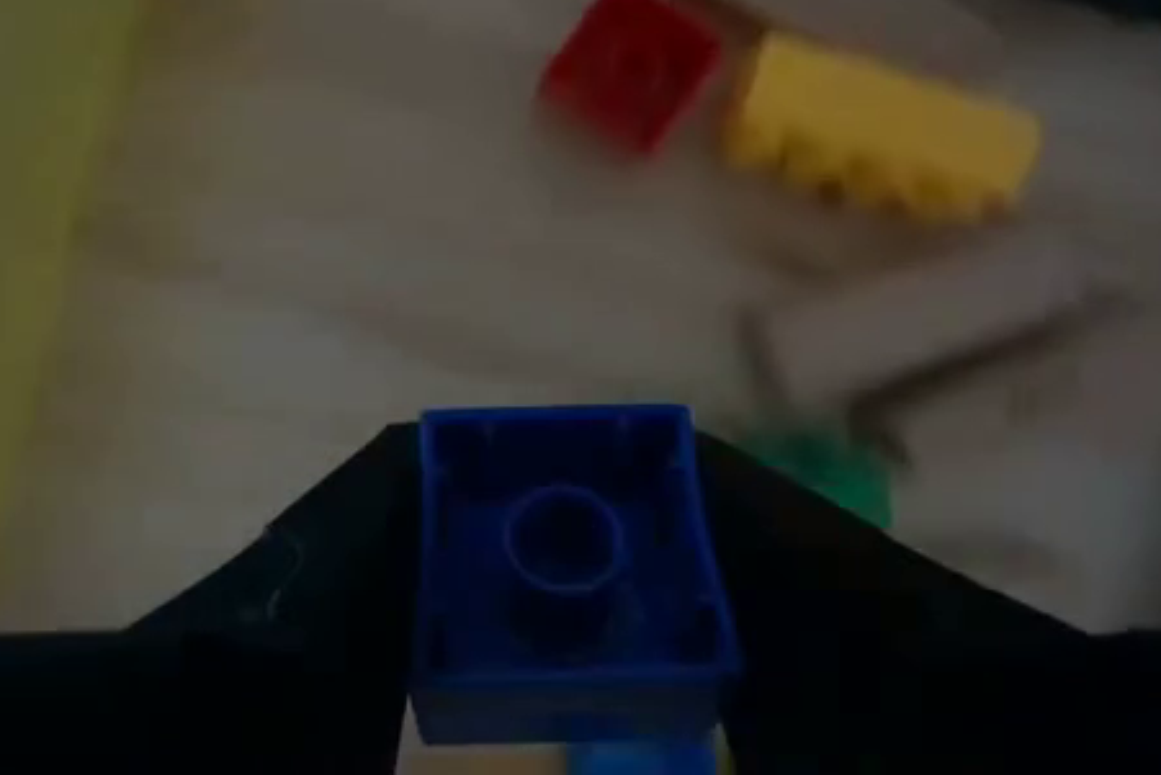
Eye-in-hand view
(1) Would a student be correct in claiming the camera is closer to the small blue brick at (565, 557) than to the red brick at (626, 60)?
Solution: yes
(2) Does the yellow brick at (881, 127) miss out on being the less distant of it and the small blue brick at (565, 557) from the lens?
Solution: yes
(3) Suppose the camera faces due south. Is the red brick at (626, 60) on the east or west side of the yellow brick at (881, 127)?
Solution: east
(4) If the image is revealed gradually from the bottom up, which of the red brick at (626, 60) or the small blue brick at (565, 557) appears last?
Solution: the red brick
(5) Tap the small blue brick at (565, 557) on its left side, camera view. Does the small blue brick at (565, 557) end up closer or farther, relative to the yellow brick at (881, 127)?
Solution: closer
